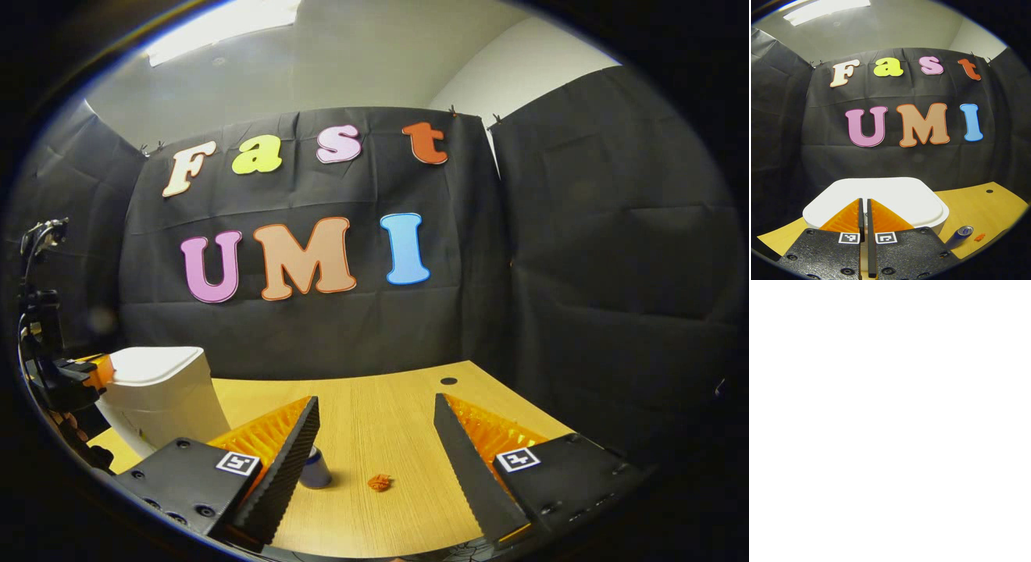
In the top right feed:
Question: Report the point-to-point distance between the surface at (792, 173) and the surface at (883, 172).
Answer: roughly 67.1 cm

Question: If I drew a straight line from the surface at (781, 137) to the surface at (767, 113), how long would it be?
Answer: roughly 21.9 cm

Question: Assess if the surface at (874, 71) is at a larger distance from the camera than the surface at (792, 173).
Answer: yes

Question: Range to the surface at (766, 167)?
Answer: roughly 42.5 cm

